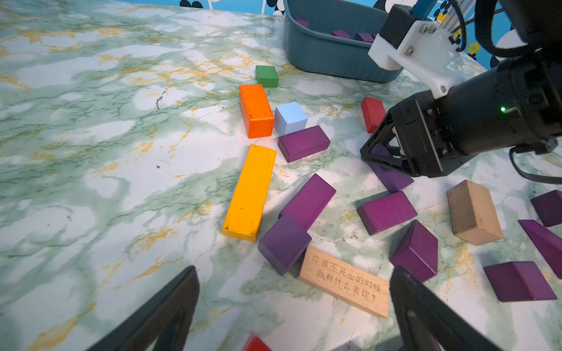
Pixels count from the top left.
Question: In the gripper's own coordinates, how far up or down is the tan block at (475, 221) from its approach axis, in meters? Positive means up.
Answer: -0.056

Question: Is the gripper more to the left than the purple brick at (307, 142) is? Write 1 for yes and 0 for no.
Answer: 1

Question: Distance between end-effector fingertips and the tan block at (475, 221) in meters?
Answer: 0.225

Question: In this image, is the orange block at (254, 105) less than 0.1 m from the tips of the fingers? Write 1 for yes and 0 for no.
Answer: 0

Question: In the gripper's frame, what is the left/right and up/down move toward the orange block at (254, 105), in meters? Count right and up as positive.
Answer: (-0.042, 0.042)

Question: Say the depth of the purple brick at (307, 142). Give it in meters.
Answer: 0.240

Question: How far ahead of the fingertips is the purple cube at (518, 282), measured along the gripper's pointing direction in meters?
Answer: 0.054

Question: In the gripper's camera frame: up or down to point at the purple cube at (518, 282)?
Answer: down

